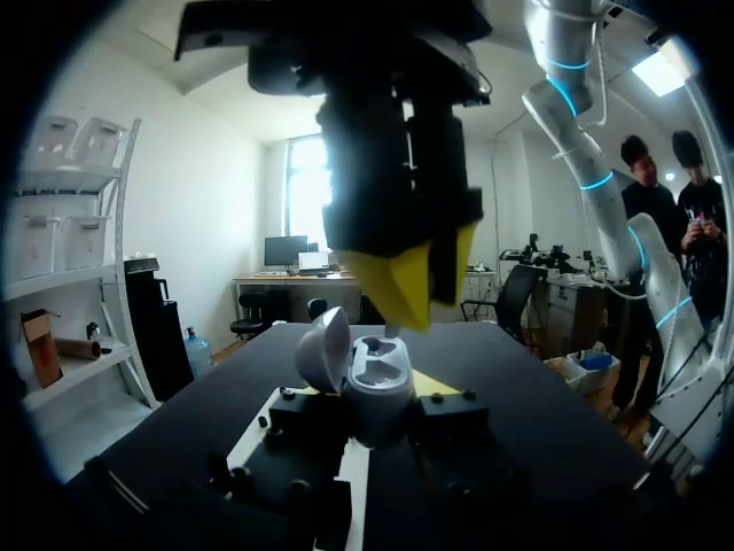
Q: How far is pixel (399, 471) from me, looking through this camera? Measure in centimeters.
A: Approximately 19.5 centimeters
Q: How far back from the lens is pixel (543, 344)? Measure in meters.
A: Approximately 1.670 meters
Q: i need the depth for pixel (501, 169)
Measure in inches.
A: Approximately 107.5 inches
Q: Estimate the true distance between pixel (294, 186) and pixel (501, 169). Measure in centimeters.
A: Approximately 284.4 centimeters
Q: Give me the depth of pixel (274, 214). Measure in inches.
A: Approximately 115.8 inches
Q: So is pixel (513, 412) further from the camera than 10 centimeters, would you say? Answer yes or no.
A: Yes
